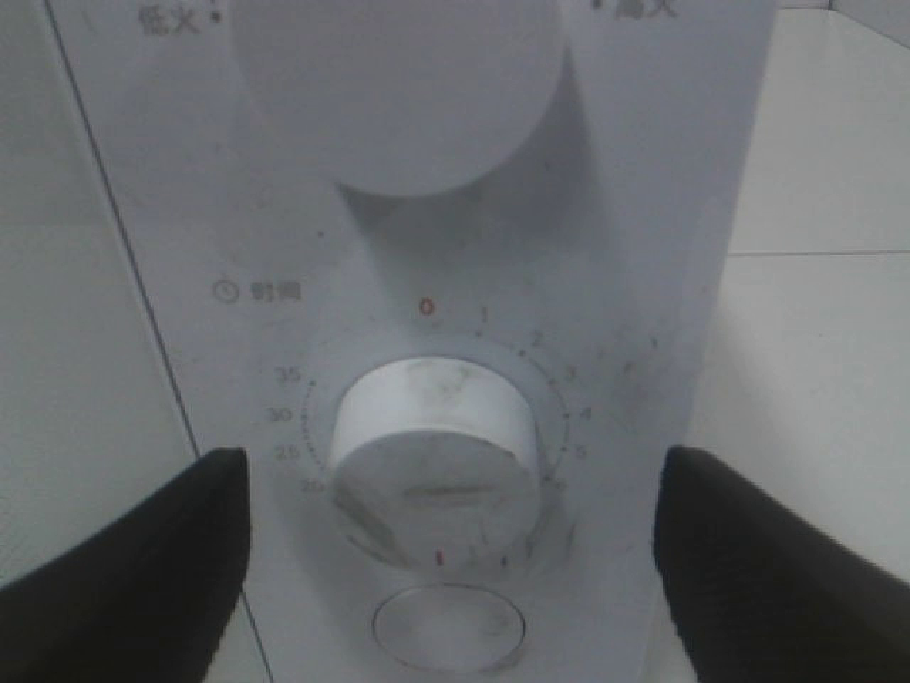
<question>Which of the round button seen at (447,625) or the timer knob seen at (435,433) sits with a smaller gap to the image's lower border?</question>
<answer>The round button.</answer>
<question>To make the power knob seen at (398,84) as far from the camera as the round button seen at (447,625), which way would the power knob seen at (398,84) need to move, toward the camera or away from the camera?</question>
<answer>Away from the camera.</answer>
